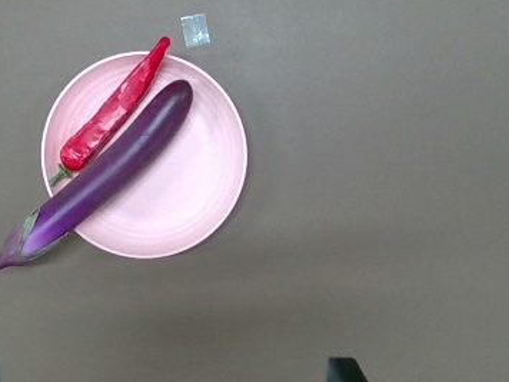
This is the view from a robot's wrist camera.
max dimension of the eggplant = 9.3 inches
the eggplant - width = 1.4 inches
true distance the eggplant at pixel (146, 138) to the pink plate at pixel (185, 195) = 3.0 inches
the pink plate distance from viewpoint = 21.4 inches
